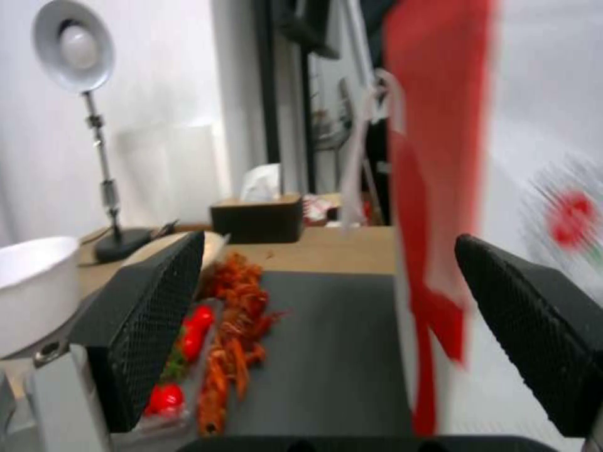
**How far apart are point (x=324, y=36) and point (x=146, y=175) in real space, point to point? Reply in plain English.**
Measured point to point, point (x=324, y=36) and point (x=146, y=175) are 74.2 cm apart.

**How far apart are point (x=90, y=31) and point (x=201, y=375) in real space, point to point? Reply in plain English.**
Measured point to point, point (x=90, y=31) and point (x=201, y=375) are 56.1 cm apart.

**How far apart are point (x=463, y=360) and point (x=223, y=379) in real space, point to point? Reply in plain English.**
Measured point to point, point (x=463, y=360) and point (x=223, y=379) are 27.7 cm apart.

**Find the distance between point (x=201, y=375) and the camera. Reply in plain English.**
Looking through the camera, point (x=201, y=375) is about 34.9 cm away.

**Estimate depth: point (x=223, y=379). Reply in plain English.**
Along the camera's viewing axis, point (x=223, y=379) is 35.7 cm out.

